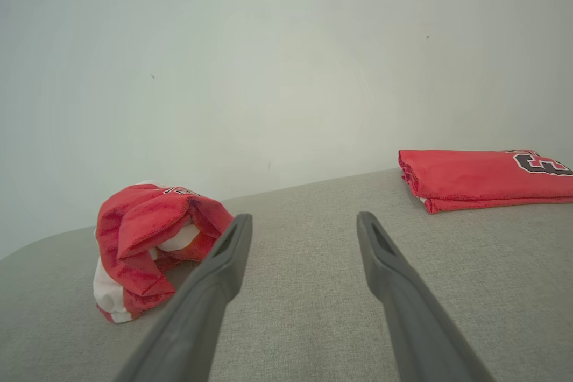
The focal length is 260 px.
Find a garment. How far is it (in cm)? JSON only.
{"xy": [141, 237], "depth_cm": 21.9}
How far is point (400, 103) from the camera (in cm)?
56.4
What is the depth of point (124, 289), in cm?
24.4
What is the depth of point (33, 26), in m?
0.493
